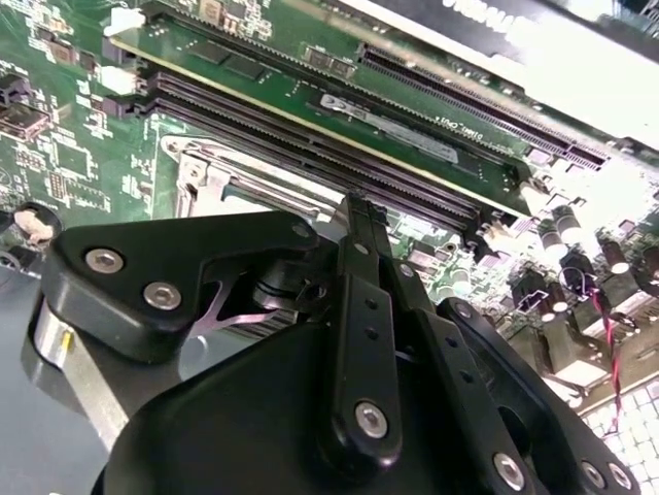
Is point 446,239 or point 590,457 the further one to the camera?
point 446,239

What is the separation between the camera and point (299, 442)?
0.202 feet

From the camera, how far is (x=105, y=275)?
69mm

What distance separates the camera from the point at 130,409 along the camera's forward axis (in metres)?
0.063

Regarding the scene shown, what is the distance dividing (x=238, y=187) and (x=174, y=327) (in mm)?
112

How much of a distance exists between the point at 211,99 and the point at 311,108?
0.047 metres

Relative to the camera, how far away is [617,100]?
0.065 m

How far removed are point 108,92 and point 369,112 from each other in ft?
0.340

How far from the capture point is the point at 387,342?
0.081 metres

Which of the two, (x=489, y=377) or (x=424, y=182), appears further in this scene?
(x=424, y=182)

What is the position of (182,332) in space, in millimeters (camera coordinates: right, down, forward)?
(-25, 15, 70)

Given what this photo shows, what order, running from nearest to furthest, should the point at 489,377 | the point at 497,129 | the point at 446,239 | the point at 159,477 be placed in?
the point at 159,477 < the point at 489,377 < the point at 497,129 < the point at 446,239

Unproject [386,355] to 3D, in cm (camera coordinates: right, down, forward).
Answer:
(1.1, 2.1, 7.7)

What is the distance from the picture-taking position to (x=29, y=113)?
16.7 centimetres

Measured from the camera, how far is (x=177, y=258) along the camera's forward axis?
0.080 meters

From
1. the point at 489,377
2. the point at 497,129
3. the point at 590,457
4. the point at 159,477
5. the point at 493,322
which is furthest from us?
the point at 493,322

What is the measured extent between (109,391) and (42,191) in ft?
0.592

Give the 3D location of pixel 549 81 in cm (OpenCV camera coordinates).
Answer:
(3.6, -2.6, 6.5)

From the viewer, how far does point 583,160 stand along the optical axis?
0.436ft

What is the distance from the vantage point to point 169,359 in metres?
0.073
